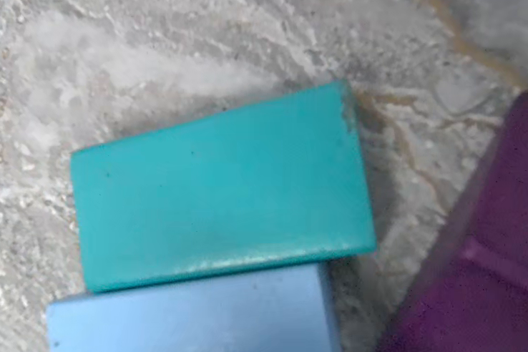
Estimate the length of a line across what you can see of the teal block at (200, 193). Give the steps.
Actual size ≈ 5.8 cm
Opposite edges: (76, 215), (363, 165)
Size in the image = √((363 − 76)² + (215 − 165)²) = 291 px
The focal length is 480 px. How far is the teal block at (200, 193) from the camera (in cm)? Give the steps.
Distance from the camera = focal length × actual size / size in the image = 480 × 5.8 / 291 = 9.6 cm
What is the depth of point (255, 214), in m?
0.088
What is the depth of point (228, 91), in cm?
10.7
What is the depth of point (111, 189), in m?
0.098
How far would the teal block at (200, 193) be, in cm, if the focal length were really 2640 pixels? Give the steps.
Distance from the camera = focal length × actual size / size in the image = 2640 × 5.8 / 291 = 52.6 cm
